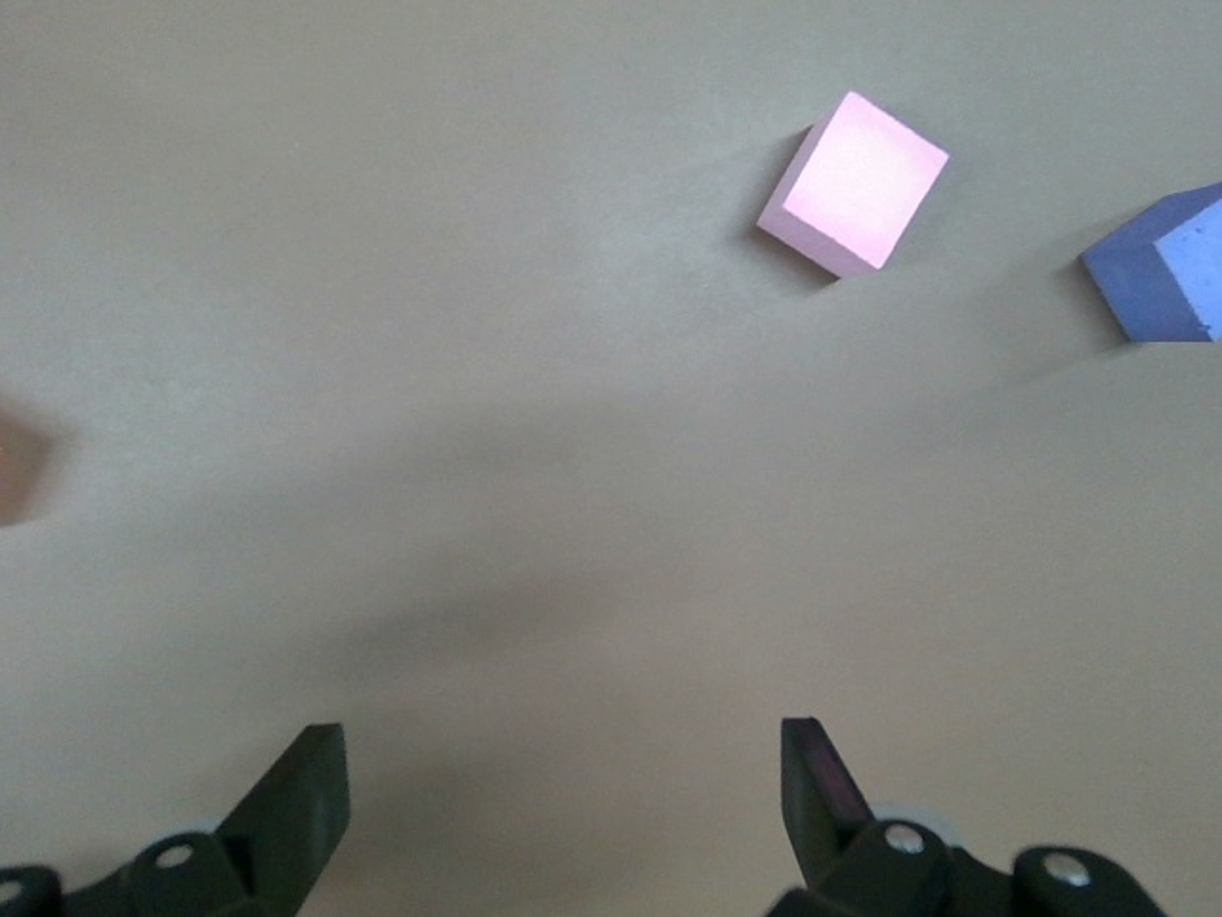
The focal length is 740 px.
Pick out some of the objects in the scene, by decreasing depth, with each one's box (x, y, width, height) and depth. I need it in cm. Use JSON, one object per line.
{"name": "blue cube", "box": [1081, 183, 141, 159], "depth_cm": 37.4}
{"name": "pink cube", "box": [758, 92, 191, 185], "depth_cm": 35.6}

